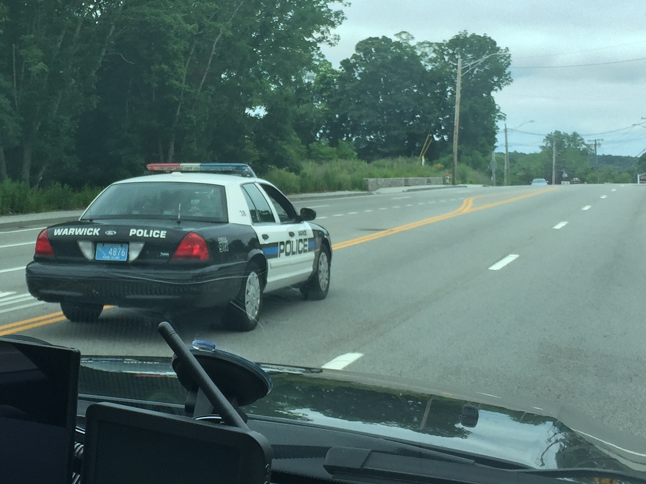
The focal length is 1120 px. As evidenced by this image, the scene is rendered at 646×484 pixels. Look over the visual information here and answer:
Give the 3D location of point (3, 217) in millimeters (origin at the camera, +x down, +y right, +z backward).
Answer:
(-641, -8815, -30179)

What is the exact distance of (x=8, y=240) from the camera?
2260cm

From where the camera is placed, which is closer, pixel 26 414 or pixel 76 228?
pixel 26 414

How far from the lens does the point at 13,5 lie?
36723 mm

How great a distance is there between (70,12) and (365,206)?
489 inches

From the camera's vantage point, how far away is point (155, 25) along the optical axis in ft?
130

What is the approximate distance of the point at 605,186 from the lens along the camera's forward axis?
240 feet

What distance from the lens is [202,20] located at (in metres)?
43.2

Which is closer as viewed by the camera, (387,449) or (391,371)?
(387,449)

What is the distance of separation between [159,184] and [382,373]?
3608mm

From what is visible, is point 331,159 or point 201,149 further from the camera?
point 331,159

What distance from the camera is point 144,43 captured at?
137 feet

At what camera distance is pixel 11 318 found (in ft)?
35.4

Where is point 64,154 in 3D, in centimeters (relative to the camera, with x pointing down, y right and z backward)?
(-312, -925, -3915)

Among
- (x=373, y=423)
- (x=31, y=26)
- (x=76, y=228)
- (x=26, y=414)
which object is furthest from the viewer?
(x=31, y=26)

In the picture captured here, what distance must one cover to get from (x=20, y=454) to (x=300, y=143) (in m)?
55.5

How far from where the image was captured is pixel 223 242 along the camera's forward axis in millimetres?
10374

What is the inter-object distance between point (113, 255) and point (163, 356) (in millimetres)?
4640

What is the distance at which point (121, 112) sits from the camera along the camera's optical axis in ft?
145

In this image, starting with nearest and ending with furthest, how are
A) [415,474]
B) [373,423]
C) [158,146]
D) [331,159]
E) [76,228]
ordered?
[415,474], [373,423], [76,228], [158,146], [331,159]

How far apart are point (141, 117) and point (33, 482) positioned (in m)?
42.8

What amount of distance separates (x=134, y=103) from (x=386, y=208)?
12.6 metres

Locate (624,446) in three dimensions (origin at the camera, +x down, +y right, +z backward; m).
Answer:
(0.70, 1.02, -4.05)
